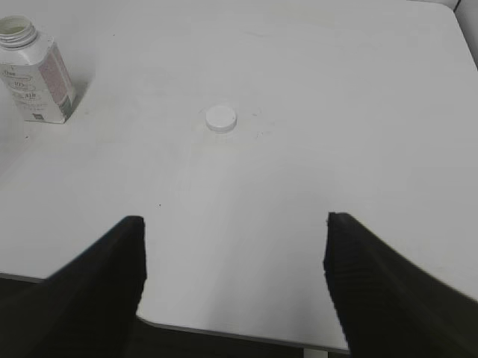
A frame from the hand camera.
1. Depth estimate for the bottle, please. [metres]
0.397 m
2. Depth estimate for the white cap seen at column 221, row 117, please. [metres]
0.466 m
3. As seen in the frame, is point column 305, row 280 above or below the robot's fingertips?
below
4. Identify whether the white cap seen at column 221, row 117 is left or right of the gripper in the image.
left
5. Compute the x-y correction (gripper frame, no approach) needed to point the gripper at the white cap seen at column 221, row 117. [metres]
left by 0.014 m and down by 0.064 m
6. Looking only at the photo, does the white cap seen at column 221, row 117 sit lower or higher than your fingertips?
higher
